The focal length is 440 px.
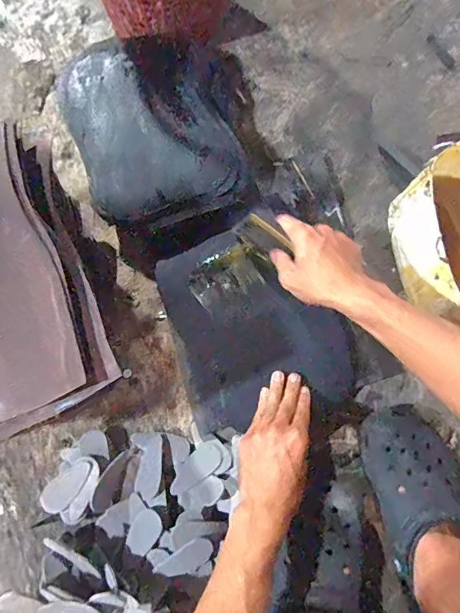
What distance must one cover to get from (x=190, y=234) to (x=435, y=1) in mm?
522

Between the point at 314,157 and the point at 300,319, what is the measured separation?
23.6cm

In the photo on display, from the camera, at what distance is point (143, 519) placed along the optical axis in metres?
0.504

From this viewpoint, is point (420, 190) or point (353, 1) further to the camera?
point (353, 1)

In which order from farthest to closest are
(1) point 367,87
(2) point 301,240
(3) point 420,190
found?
(1) point 367,87, (3) point 420,190, (2) point 301,240

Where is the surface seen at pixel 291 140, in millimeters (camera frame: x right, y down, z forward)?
(89, -242, 635)

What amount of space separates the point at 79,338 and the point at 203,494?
10.18 inches

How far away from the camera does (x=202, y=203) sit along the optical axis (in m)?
0.570

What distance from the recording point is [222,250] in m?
0.571

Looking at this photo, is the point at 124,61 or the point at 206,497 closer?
the point at 206,497

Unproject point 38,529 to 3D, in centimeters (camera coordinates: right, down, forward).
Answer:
(-22.5, 26.3, 51.3)

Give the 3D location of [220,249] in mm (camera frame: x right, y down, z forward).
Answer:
(-12, -75, 571)

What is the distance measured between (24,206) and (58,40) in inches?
16.92

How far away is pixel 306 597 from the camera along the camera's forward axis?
0.447m

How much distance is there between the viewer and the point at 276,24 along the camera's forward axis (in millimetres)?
677

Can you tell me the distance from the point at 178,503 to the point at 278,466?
0.494 feet

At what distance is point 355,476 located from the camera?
51.2 cm

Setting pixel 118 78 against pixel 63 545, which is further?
pixel 118 78

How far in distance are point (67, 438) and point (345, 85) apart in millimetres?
622

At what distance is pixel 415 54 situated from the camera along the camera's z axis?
640mm

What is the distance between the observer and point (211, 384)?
1.844 feet

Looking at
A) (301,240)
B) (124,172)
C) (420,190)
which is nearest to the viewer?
(301,240)

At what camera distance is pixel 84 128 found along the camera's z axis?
0.578 metres
